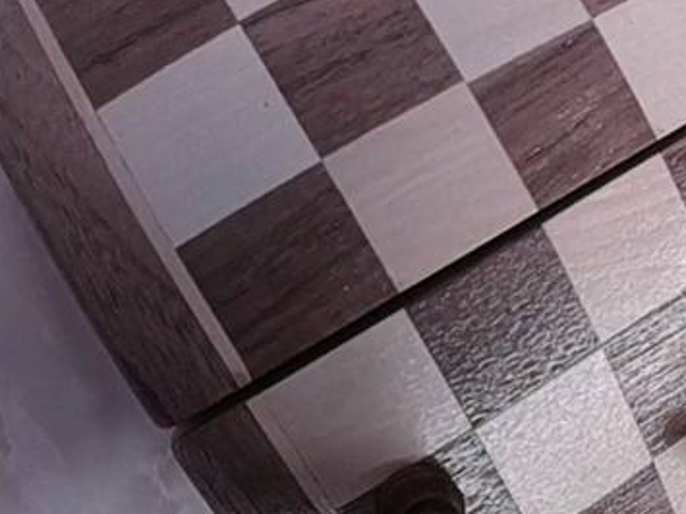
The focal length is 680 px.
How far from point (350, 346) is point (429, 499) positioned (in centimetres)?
3.1

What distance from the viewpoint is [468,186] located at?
124 mm

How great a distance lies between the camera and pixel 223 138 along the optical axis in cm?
12.1

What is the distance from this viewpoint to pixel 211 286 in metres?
0.121

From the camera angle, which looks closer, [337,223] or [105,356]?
[337,223]

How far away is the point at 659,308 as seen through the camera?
0.423 feet

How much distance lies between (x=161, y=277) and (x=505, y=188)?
0.214ft

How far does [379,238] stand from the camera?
0.405ft

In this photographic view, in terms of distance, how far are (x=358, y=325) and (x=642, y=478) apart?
0.071m

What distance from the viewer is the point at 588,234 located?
12.7 cm

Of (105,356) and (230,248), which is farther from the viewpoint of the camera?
(105,356)

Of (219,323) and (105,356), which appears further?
(105,356)

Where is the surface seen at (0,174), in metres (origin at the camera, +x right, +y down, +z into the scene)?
(-0.077, -0.020, 0.142)

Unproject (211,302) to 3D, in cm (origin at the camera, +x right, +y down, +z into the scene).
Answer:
(-2.4, 0.8, 12.1)

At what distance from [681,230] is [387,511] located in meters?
0.082

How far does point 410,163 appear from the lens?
12.3cm

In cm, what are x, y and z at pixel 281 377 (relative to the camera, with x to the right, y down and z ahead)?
(-1.1, 2.2, 12.3)

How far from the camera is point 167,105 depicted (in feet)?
0.392

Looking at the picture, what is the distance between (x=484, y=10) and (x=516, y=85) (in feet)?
0.052

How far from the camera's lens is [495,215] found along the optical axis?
0.125 m

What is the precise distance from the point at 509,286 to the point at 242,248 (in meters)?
0.050
